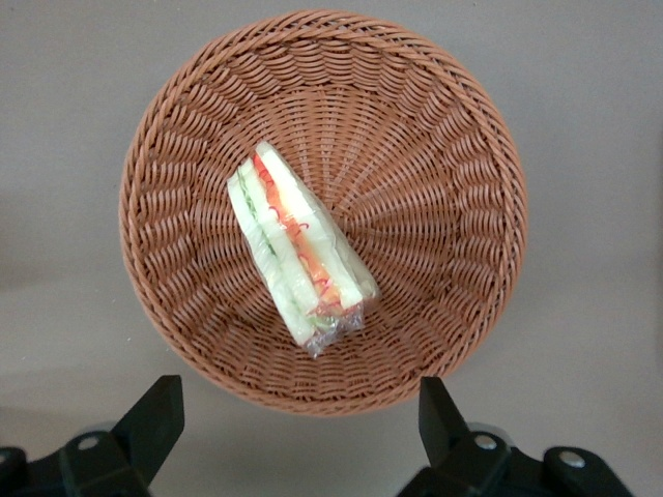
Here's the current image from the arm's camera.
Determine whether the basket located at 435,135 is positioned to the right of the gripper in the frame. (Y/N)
Y
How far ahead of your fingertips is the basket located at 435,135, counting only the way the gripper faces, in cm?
16 centimetres
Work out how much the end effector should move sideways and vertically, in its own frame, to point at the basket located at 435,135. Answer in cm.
9 centimetres to the right and 12 centimetres up
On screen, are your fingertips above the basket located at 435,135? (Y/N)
N
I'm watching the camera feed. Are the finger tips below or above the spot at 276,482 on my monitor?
above
